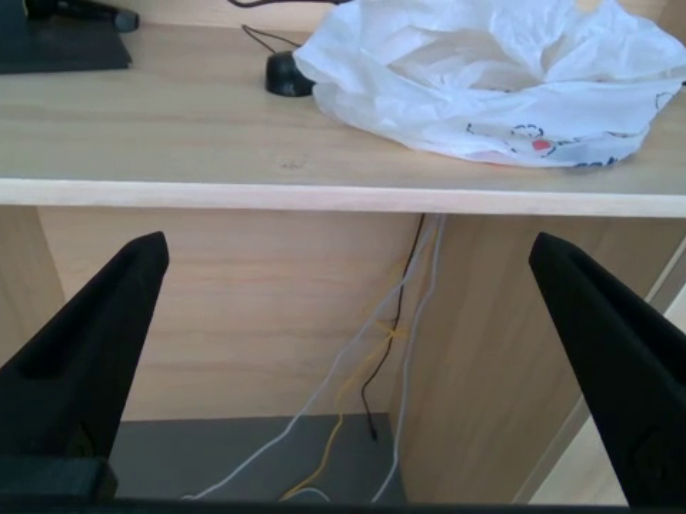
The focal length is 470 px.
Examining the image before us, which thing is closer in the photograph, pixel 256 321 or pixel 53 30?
pixel 53 30

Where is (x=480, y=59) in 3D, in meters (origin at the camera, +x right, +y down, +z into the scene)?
(0.141, -0.203, 0.488)

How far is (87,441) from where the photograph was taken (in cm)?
8.0

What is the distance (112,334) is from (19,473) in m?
0.034

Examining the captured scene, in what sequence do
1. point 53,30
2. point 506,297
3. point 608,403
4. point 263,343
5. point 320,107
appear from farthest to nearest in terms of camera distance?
point 263,343 > point 506,297 > point 53,30 > point 320,107 > point 608,403

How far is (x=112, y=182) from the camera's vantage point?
0.304m

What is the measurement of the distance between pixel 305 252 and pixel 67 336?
84.7cm

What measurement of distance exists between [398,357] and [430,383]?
0.174m

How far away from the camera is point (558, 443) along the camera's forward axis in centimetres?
57.7

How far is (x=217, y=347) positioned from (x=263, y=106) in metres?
0.760

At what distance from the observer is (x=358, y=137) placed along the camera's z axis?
397 millimetres

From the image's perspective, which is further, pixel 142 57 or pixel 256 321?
pixel 256 321

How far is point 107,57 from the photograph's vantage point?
48.4 cm

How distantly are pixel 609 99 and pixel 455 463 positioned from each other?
692 mm

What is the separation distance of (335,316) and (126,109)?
716 millimetres

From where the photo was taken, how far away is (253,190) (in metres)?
0.319

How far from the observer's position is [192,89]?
1.502 feet

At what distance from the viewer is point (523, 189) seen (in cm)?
35.4

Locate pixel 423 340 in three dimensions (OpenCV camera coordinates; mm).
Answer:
(168, 178, 989)

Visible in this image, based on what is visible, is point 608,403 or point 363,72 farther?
point 363,72

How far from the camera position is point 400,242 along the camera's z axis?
3.085 feet

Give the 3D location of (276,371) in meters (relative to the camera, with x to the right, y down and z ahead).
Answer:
(-0.167, 0.288, 1.143)

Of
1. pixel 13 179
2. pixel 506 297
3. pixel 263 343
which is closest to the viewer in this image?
pixel 13 179
